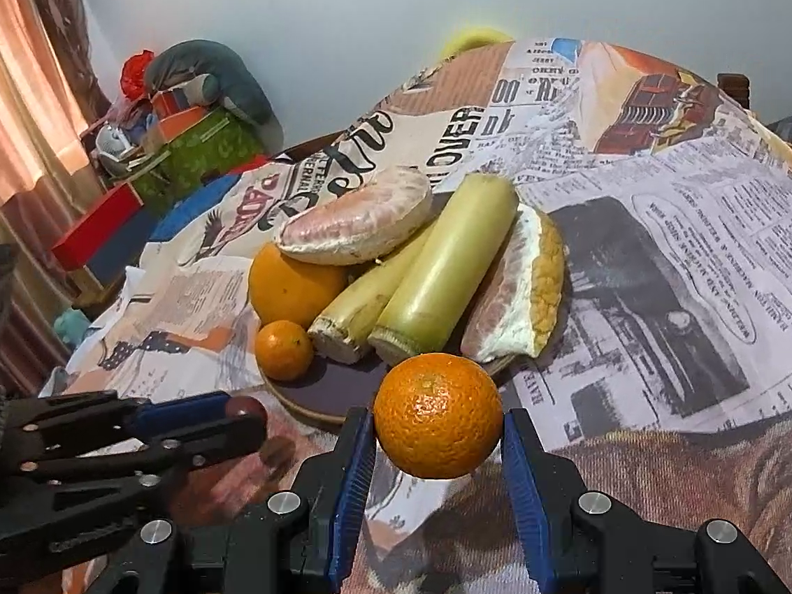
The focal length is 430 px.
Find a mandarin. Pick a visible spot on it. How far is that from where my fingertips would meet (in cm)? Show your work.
Where the fingertips would meet: pixel (437, 437), depth ≈ 12.9 cm
Mandarin: pixel (437, 407), depth ≈ 11.3 cm
Forward = object depth − fingertip depth = 11.3 − 12.9 = -1.6 cm
Right of the fingertips ≈ 0.0 cm
Down from the fingertips ≈ -1.3 cm
Distance = √(forward² + right² + down²) = √((-1.6)² + 0.0² + (-1.3)²) = 2.1 cm
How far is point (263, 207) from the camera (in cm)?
46.5
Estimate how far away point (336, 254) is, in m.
0.230
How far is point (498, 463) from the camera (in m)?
0.170
